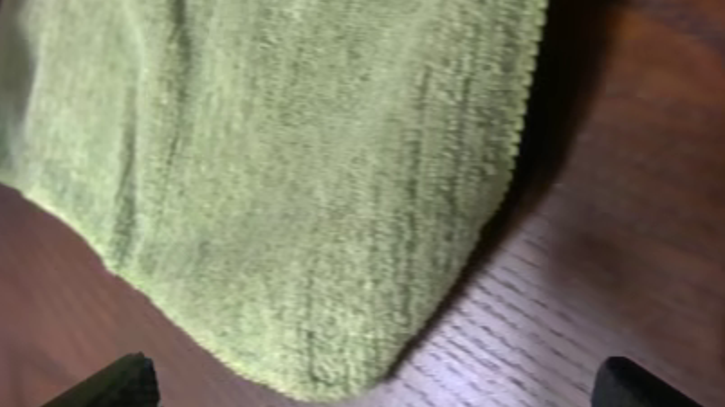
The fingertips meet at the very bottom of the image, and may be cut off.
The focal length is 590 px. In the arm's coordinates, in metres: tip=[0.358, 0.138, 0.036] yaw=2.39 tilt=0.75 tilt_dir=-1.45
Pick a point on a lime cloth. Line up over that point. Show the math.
Lime cloth: pixel (269, 26)
Where the gripper would land: (496, 344)
Error right in the image ≈ -0.074 m
Error up in the image ≈ 0.086 m
Image right, in the arm's axes = (cos(yaw), sin(yaw)) = (cos(2.39), sin(2.39)) = (-0.731, 0.683)
Image up, in the arm's axes = (-sin(yaw), cos(yaw)) = (-0.683, -0.731)
Move = error right × image right + error up × image up = -0.074 × (-0.731, 0.683) + 0.086 × (-0.683, -0.731) = (-0.005, -0.113) m
Target = tip + move = (0.358, 0.138) + (-0.005, -0.113) = (0.353, 0.025) m
Length of the move = √((-0.005)² + (-0.113)²) = 0.113 m
Already lined up (within 0.02 m)? 0.113 ≥ 0.02, so no
